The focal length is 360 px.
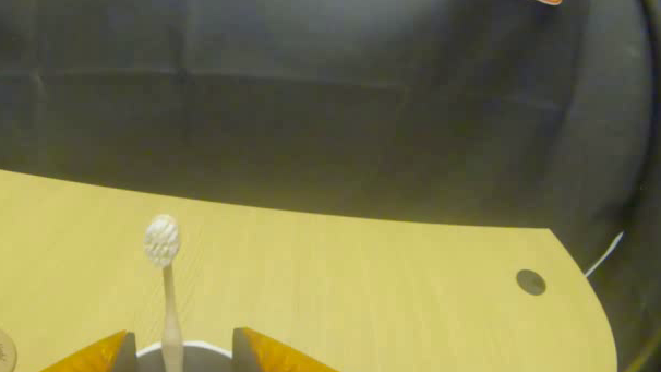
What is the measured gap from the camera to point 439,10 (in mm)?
423

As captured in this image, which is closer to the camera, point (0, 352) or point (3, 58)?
point (0, 352)

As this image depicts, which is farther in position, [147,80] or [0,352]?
[147,80]

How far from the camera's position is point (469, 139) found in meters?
0.499

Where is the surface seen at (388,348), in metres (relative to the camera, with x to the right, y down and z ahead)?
(0.063, 0.149, 0.277)

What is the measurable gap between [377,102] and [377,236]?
195 mm

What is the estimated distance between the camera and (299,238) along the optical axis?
41.4cm

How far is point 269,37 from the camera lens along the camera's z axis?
43.9 centimetres

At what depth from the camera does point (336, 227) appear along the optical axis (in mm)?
452

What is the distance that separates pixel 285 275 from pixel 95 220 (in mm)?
234

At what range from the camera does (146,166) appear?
50.8 centimetres

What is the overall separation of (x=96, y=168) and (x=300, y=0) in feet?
1.468

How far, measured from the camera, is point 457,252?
440 millimetres

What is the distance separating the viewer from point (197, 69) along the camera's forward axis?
1.483 ft

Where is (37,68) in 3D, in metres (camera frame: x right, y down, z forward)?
(-0.472, -0.248, 0.433)

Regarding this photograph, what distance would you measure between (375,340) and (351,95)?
33.6cm

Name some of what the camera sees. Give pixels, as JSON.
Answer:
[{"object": "toothbrush", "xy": [167, 316]}]

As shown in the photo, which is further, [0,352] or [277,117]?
[277,117]
